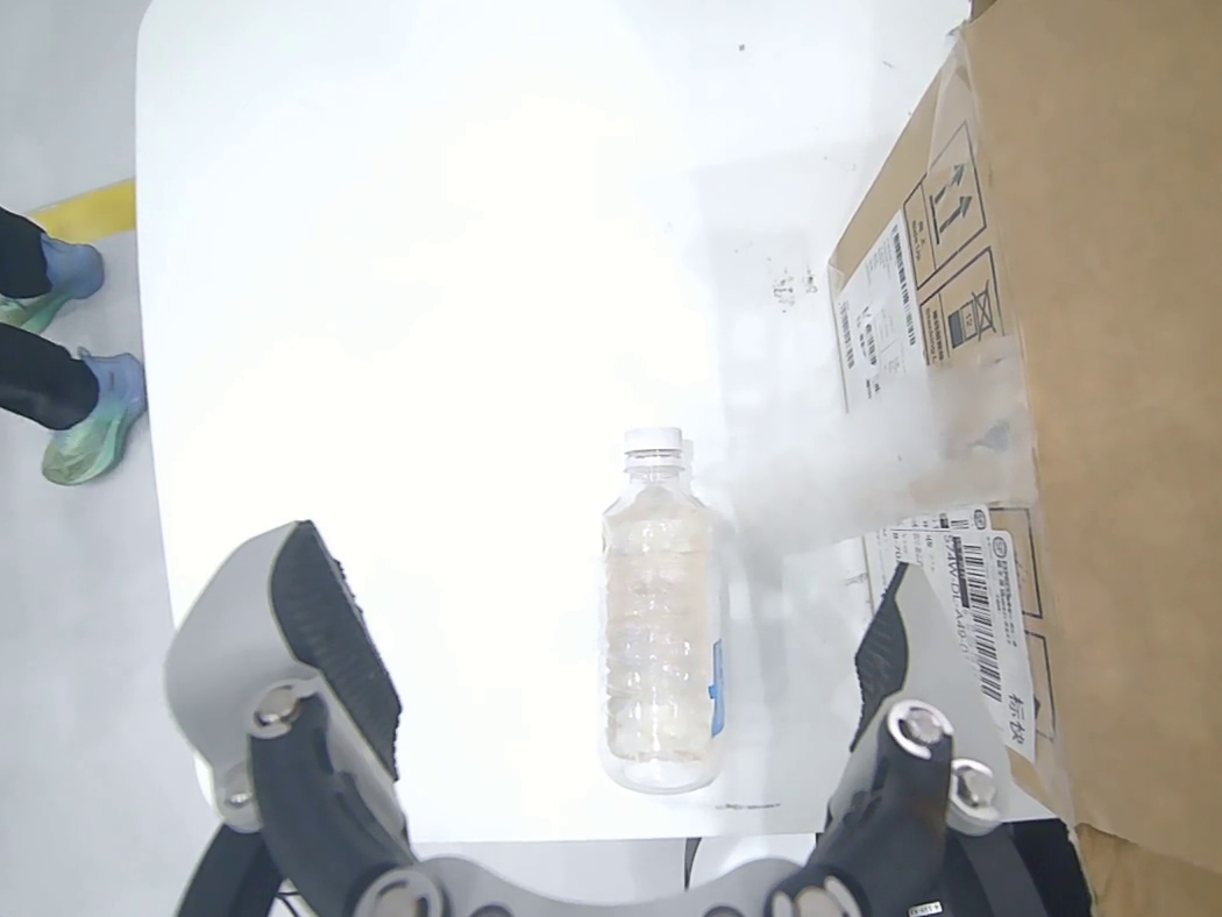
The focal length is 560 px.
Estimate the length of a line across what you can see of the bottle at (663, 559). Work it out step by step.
Physical size ≈ 18.0 cm
Edge pixels: (662, 793), (664, 428)
Apparent size = sqrt((664 - 662)^2 + (793 - 428)^2) = 365 px
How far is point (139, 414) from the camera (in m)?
1.029
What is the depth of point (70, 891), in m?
1.086
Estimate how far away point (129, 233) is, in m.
1.009
